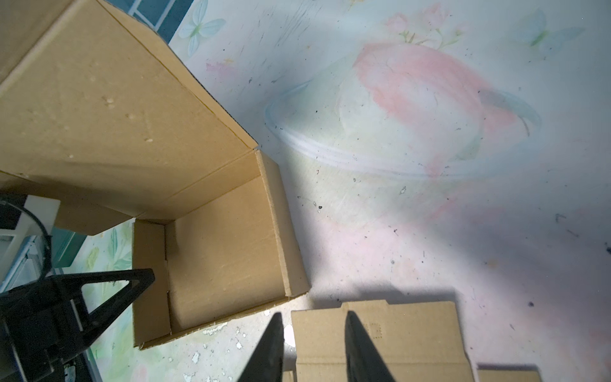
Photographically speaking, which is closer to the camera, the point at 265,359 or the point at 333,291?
the point at 265,359

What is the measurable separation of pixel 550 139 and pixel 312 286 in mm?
233

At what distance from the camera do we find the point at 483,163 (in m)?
0.185

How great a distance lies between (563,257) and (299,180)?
0.225 metres

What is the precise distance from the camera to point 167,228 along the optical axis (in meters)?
0.312

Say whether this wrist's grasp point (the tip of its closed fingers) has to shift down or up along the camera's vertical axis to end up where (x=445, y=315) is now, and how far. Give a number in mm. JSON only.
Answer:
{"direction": "down", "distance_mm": 33}

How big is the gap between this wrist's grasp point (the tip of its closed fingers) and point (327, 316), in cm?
10.8

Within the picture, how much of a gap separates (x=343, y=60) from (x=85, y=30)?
0.752ft

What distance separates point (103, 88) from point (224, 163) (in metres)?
0.104

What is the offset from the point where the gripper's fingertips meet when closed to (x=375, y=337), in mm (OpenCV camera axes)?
(55, 57, 85)

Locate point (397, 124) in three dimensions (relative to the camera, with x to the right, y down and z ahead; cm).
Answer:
(8.8, -7.2, 21.9)

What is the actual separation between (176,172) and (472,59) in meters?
0.307

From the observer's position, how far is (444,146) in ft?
0.653

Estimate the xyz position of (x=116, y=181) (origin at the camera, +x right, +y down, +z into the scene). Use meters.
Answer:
(-0.187, -0.017, 0.207)

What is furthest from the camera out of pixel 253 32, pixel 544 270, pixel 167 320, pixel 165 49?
pixel 253 32

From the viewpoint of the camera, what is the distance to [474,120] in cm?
19.4

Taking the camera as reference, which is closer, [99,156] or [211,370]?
[99,156]

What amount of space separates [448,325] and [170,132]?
25.8 centimetres

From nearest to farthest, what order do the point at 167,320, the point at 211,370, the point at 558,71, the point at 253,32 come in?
the point at 558,71, the point at 211,370, the point at 167,320, the point at 253,32

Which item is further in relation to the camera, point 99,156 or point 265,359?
point 99,156

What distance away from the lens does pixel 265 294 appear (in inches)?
9.19

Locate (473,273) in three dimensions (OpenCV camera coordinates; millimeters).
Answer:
(131, 55, 173)

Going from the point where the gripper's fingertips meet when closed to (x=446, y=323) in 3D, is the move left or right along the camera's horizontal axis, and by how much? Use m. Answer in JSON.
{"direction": "right", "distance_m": 0.106}

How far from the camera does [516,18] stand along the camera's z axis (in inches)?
7.81

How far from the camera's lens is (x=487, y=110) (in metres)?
0.192

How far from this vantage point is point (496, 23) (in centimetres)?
20.4

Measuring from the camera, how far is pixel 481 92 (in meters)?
0.197
